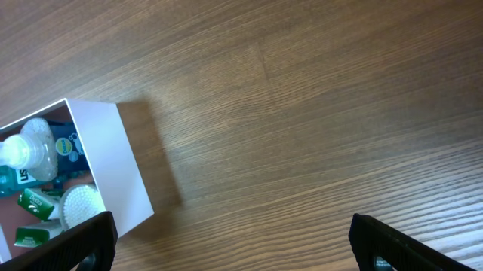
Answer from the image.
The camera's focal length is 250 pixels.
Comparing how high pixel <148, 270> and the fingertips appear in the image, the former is lower.
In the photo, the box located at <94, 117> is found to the left of the gripper.
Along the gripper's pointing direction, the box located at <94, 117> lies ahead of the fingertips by 24.5 centimeters.
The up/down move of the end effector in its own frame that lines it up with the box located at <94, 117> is 4.7 centimeters down.
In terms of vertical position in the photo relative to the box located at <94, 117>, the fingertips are further down.
